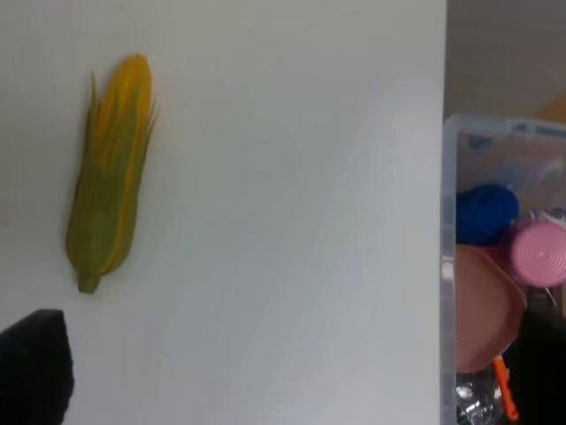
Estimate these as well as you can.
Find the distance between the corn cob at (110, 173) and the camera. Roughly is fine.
The depth is 42 cm.
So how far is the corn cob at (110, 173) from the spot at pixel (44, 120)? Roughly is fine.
About 9 cm, straight-line.
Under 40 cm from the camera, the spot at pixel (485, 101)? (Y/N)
N
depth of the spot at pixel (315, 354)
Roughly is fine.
Estimated at 47 cm.
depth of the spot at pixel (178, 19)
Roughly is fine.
Close to 50 cm.
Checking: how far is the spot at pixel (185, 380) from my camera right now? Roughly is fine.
Somewhere near 45 cm.
